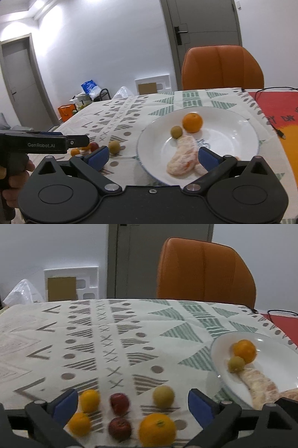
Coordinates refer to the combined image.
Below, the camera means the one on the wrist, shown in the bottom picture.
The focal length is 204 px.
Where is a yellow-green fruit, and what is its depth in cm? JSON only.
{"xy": [163, 396], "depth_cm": 23.0}
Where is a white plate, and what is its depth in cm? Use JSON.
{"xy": [281, 357], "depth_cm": 30.1}
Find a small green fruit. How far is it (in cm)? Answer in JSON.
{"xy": [236, 364], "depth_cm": 27.6}
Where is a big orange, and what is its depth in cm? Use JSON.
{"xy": [157, 429], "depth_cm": 17.8}
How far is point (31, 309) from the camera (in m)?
0.436
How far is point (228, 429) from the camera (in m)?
0.074
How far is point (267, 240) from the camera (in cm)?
92.0
